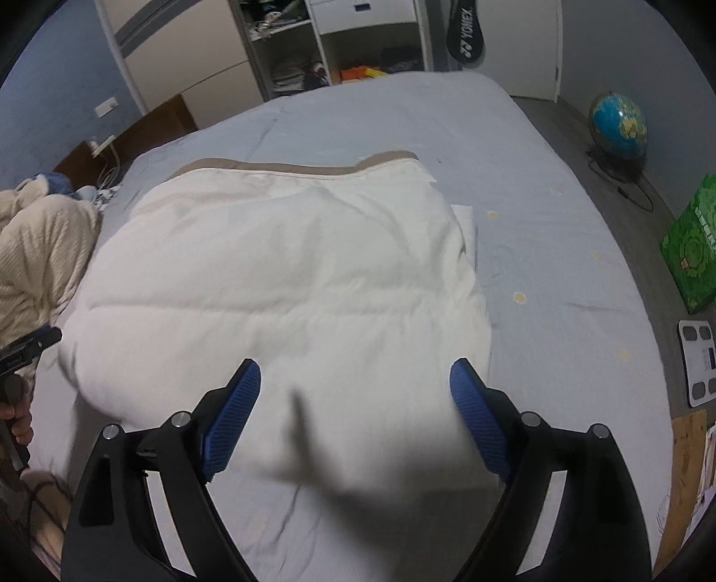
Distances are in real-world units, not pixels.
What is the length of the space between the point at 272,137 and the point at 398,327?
1.954ft

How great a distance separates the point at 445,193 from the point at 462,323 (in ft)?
0.758

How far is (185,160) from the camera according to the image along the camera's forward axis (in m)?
0.660

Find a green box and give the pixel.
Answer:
(694,242)

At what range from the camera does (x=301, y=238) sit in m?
0.166

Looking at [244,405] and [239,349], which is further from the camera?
[239,349]

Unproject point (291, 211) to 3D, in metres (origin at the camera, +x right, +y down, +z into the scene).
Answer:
(-0.043, -0.054, 0.176)

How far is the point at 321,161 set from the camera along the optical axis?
41.9 cm

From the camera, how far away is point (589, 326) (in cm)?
18.8

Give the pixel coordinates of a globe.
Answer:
[620, 126]

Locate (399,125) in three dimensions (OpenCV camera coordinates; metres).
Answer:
(0.081, -0.316, 0.452)

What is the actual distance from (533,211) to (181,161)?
0.913 metres

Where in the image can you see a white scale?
(698, 363)

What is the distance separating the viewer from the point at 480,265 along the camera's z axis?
0.249 meters

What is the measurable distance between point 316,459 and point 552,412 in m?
0.177

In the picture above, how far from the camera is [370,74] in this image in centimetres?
116.0

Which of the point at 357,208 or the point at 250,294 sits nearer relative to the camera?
the point at 250,294

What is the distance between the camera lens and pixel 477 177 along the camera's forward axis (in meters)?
0.327

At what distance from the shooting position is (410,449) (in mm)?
116

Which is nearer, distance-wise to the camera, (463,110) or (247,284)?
(247,284)
